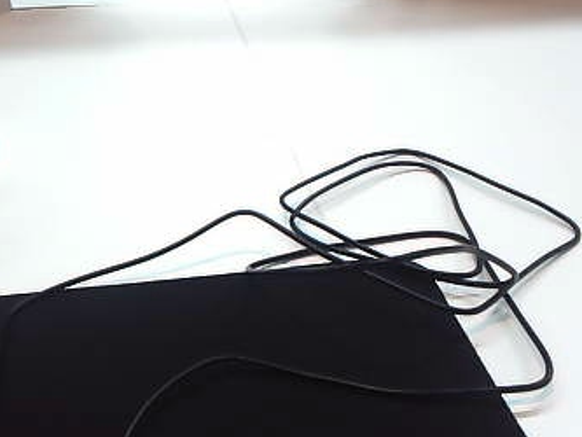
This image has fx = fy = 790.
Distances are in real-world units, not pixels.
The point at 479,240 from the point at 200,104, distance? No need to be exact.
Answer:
22 cm
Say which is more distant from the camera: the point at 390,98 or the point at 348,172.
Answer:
the point at 390,98
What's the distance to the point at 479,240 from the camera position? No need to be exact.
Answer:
41 cm
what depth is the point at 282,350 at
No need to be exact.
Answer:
33 cm
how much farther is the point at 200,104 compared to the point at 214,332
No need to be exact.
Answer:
20 cm
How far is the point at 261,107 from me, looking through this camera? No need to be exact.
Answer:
53 cm
